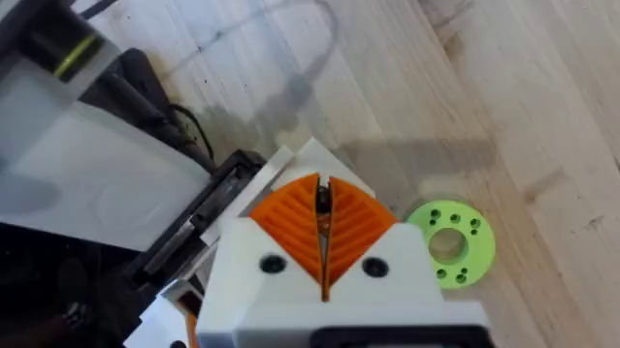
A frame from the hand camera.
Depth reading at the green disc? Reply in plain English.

Estimated at 36.6 cm.

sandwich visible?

No.

